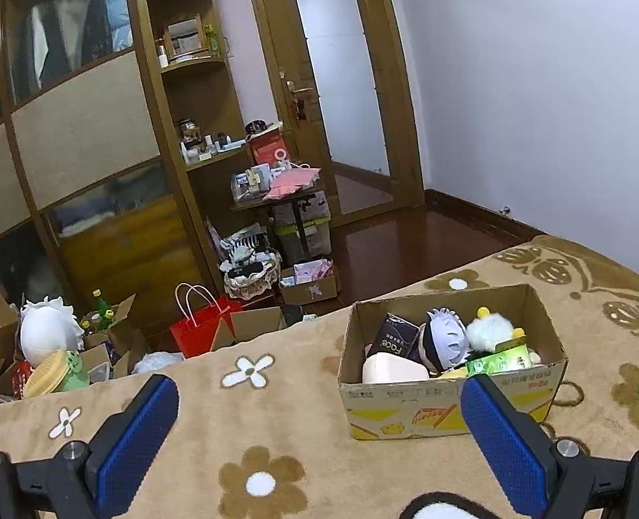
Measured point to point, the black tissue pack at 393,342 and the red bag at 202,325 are twenty-eight inches apart.
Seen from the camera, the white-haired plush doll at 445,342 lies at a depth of fifteen inches.
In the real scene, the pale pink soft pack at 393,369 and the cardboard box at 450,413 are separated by three inches, point to point.
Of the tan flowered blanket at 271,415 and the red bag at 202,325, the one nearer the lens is the tan flowered blanket.
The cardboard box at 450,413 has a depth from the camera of twelve inches.
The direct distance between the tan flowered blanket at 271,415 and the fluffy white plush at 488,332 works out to twelve inches.
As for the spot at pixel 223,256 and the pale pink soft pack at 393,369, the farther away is the spot at pixel 223,256.
